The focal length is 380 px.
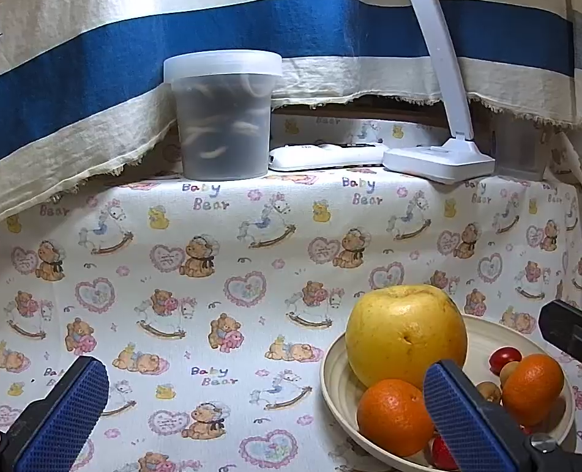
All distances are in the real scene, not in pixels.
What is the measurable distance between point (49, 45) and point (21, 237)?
162 millimetres

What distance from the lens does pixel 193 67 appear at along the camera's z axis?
10.53 inches

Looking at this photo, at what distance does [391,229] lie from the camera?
1.099ft

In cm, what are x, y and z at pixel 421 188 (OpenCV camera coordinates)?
(12.1, -4.4, 33.3)

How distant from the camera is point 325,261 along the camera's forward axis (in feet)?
1.084

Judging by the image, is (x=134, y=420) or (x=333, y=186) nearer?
(x=134, y=420)

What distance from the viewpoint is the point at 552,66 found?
286 millimetres

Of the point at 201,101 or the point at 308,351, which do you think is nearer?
the point at 201,101

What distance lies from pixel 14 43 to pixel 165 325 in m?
0.269

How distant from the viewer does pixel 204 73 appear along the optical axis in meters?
0.269

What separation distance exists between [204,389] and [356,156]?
26.0cm

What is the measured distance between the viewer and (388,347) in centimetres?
22.5

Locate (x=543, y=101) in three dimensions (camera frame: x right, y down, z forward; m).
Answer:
(0.260, -0.139, 0.304)

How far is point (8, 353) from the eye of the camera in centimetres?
26.2

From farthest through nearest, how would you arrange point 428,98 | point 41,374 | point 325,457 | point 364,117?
point 364,117 > point 428,98 > point 41,374 > point 325,457

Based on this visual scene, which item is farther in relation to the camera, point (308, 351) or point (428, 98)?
point (428, 98)

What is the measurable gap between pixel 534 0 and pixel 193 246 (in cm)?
41.3

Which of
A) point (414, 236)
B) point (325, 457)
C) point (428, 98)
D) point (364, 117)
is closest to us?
point (325, 457)

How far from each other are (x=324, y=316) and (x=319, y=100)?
20.2 cm

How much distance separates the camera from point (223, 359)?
30.3 centimetres

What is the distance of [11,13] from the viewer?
0.190 metres

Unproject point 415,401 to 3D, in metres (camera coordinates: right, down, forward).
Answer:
(0.073, 0.095, 0.194)
